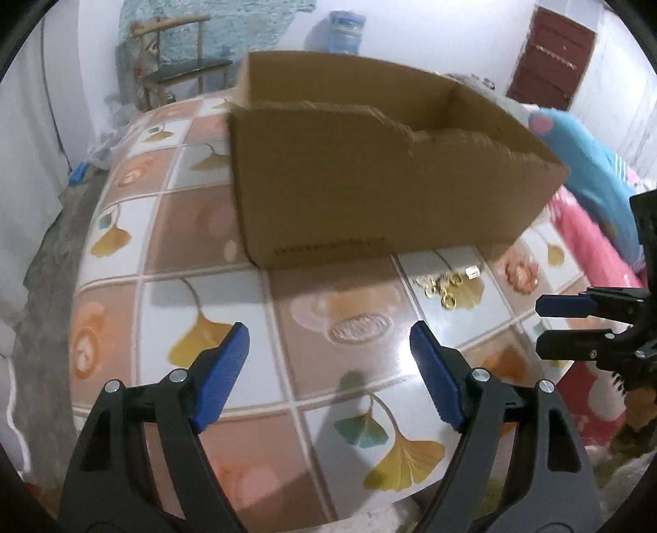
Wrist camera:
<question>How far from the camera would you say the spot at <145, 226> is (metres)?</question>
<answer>0.175 metres</answer>
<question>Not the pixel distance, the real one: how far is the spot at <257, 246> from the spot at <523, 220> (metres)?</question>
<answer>0.260 metres</answer>
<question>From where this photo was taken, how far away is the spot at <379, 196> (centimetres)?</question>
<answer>13.5 centimetres</answer>
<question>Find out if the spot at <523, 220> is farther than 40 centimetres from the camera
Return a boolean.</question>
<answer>false</answer>
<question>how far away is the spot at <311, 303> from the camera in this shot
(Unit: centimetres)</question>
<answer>16.3 centimetres</answer>
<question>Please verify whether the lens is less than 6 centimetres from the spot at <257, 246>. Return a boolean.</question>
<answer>false</answer>
